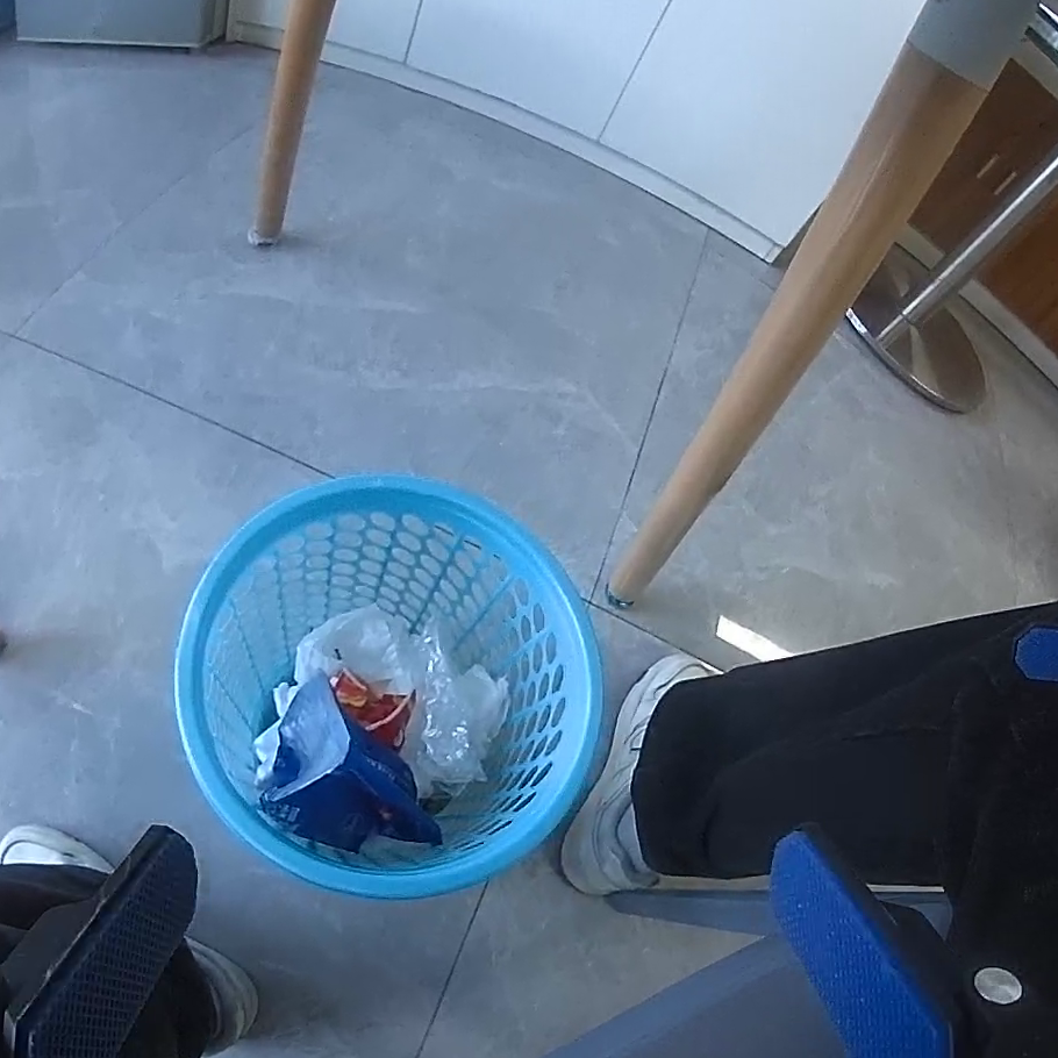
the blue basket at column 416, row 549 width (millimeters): 269
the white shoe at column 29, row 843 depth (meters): 0.508
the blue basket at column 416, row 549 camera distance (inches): 21.0
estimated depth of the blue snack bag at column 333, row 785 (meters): 0.443
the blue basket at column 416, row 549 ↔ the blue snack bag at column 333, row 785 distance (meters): 0.190
